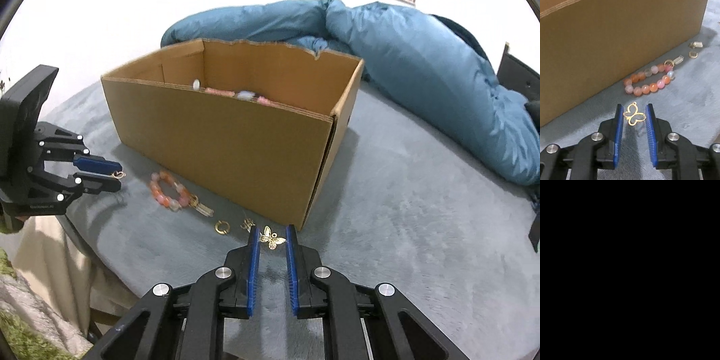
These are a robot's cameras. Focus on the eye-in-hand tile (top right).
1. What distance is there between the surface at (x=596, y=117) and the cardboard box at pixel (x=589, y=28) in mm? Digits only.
92
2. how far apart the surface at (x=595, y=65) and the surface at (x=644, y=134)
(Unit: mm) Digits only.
81
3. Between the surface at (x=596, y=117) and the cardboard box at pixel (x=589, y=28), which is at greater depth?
surface at (x=596, y=117)
